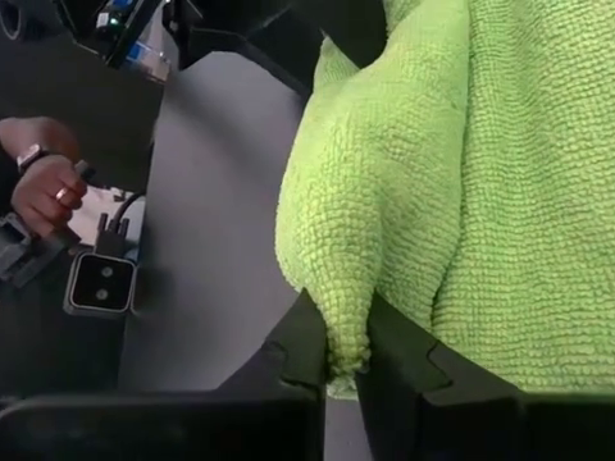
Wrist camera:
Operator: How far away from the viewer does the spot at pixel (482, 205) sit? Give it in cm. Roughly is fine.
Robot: 12 cm
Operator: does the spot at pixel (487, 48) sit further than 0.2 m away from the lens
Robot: No
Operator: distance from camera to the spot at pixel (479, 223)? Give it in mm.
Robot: 121 mm
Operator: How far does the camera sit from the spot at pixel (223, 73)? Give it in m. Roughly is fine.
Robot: 0.24 m
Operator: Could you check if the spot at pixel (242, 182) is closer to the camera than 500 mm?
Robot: Yes
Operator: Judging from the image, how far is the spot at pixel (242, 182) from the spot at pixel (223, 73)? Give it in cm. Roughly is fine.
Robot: 8 cm
